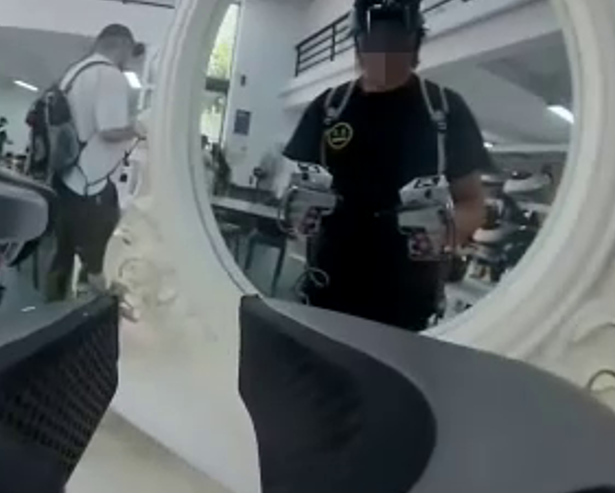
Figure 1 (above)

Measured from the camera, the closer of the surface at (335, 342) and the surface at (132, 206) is the surface at (335, 342).
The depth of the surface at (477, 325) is 34.5 cm.
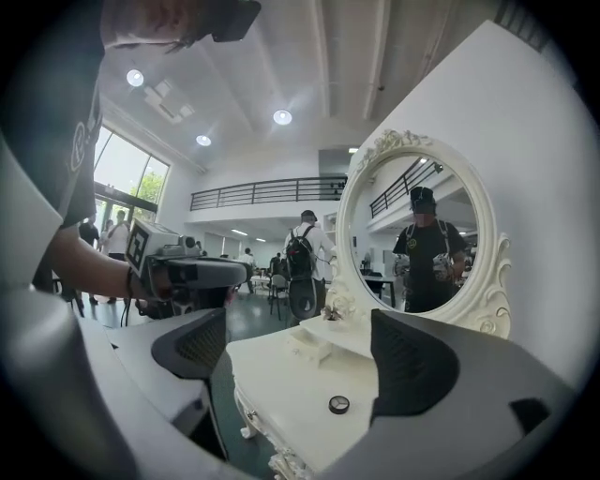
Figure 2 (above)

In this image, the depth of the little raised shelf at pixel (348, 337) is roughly 43.9 cm.
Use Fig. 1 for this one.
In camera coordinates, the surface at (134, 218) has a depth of 44.3 cm.
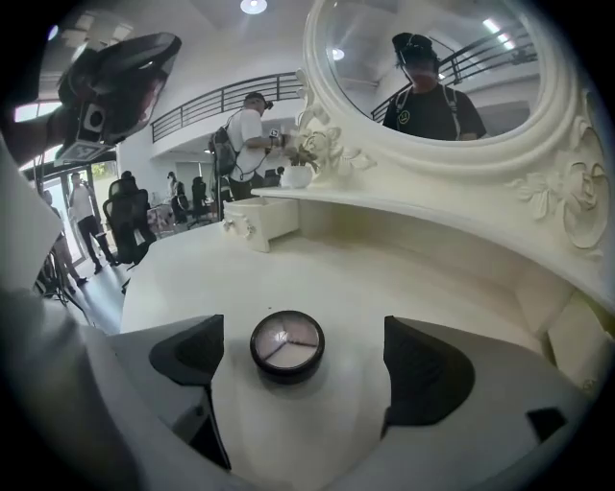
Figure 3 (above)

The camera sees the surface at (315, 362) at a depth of 7.5 cm.
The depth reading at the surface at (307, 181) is 27.8 cm.
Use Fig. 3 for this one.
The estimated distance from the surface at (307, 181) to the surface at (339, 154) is 9.5 cm.
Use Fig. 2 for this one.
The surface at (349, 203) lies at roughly 57.6 cm from the camera.
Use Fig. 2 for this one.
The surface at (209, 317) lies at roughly 6.3 cm from the camera.
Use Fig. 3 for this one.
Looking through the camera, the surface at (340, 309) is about 12.4 cm away.
